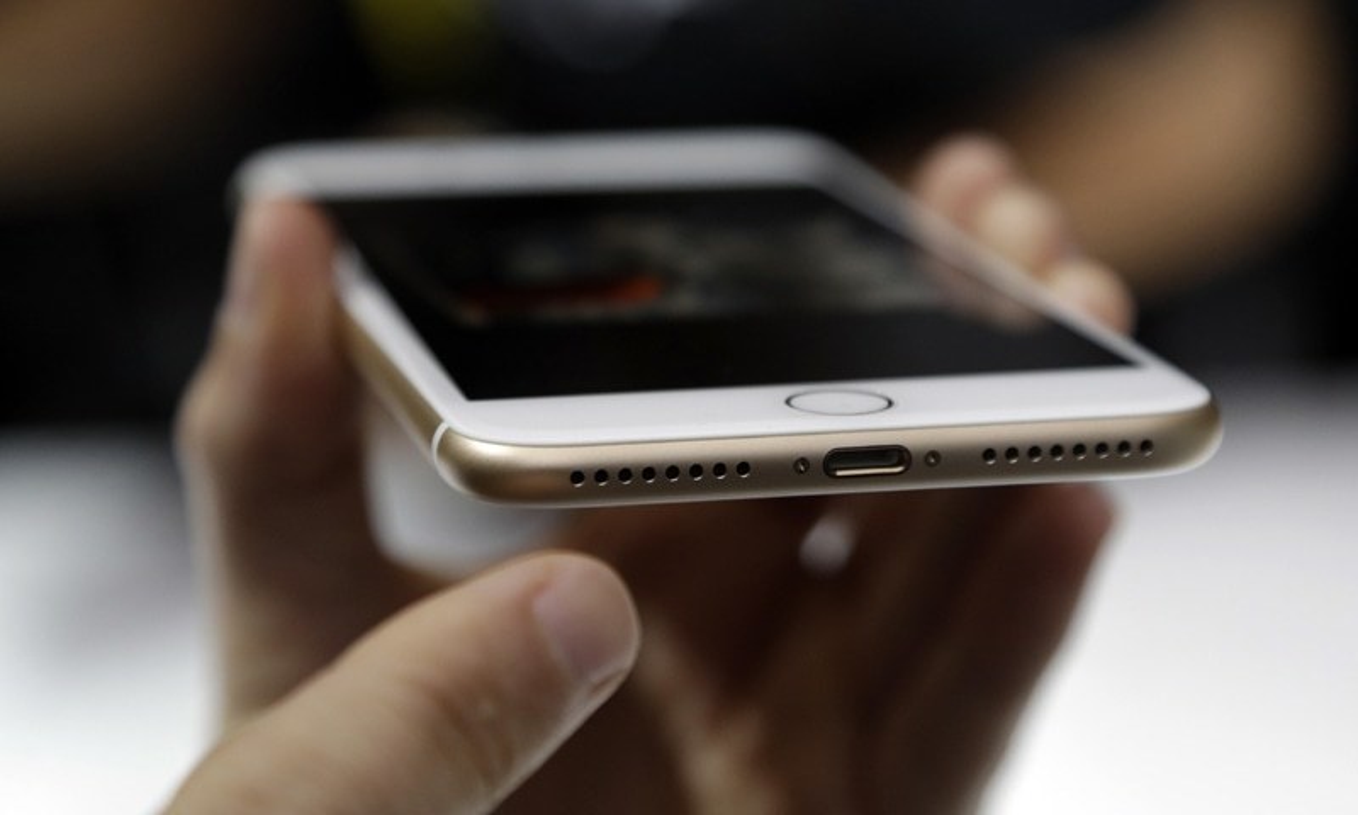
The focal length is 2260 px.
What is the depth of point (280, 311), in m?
0.27
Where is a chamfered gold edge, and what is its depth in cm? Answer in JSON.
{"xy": [786, 452], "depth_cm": 21.0}
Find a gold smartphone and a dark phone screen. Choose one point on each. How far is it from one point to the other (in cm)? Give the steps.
Gold smartphone: at (715, 321), depth: about 25.2 cm
Dark phone screen: at (686, 291), depth: about 26.6 cm
Offset in the image plane: about 0.5 cm
Depth offset = 26.6 - 25.2 = 1.4 cm
Straight-line distance = sqrt(offset in the image plane^2 + depth offset^2) = sqrt(0.5^2 + 1.4^2) = 1.5 cm
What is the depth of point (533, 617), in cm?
20.8
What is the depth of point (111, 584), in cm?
35.1
